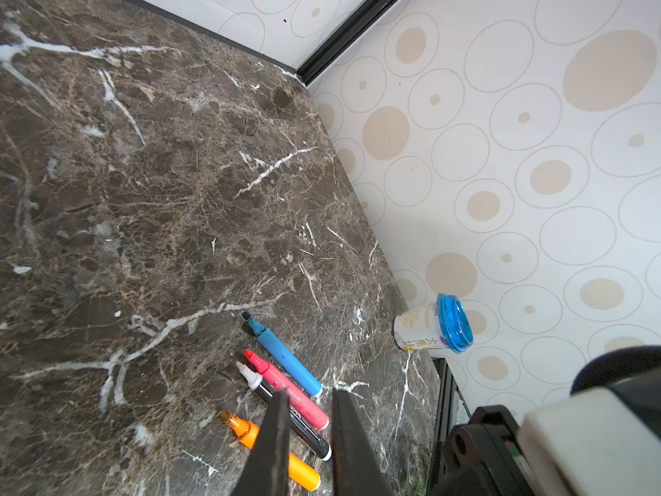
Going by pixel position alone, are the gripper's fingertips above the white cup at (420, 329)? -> no
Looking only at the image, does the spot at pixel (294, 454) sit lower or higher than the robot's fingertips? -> lower
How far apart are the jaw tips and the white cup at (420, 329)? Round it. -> roughly 44cm
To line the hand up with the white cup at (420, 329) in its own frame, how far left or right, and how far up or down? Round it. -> 19cm to the right / 25cm down
